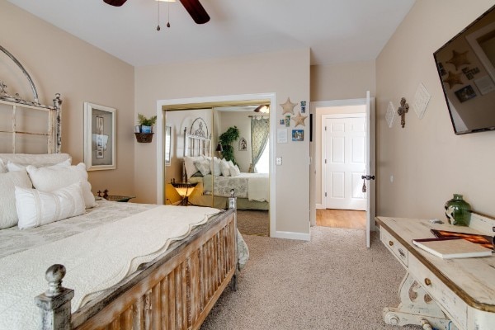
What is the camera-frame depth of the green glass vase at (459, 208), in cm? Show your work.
Opposite edges: (457, 193), (457, 225)
Actual size across the view: about 20.3 cm
Size in the image = 225 - 193 = 32 px
Focal length: about 250 px
Distance from the camera = focal length * actual size / size in the image = 250 * 20.3 / 32 = 158.6 cm
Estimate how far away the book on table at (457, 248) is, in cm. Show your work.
Opposite edges: (419, 248), (489, 248)
Actual size across the view: about 32.3 cm
Size in the image = 489 - 419 = 70 px
Distance from the camera = focal length * actual size / size in the image = 250 * 32.3 / 70 = 115.4 cm
